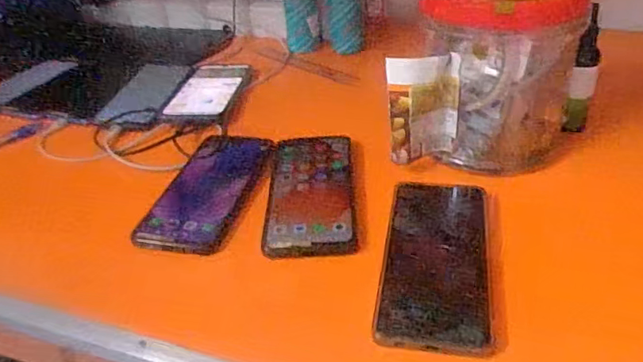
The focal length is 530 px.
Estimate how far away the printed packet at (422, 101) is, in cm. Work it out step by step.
Opposite edges: (407, 57), (407, 163)
Physical size across the line of sight: about 9.8 cm
Size in the image = 163 - 57 = 106 px
Depth = focal length * physical size / size in the image = 530 * 9.8 / 106 = 49.0 cm
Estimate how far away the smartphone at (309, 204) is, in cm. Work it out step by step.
Opposite edges: (309, 137), (309, 256)
Physical size across the line of sight: about 11.1 cm
Size in the image = 256 - 137 = 119 px
Depth = focal length * physical size / size in the image = 530 * 11.1 / 119 = 49.4 cm
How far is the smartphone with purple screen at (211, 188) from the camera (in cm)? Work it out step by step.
Opposite edges: (257, 137), (168, 250)
Physical size across the line of sight: about 13.7 cm
Size in the image = sqrt((257 - 168)^2 + (250 - 137)^2) = 144 px
Depth = focal length * physical size / size in the image = 530 * 13.7 / 144 = 50.4 cm
